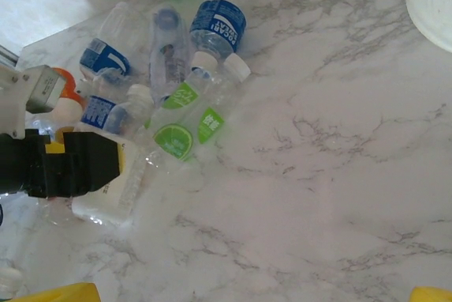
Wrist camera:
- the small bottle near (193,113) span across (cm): 6.5
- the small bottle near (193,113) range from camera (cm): 34.9
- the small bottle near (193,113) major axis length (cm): 13.9
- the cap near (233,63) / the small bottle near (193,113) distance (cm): 7.6
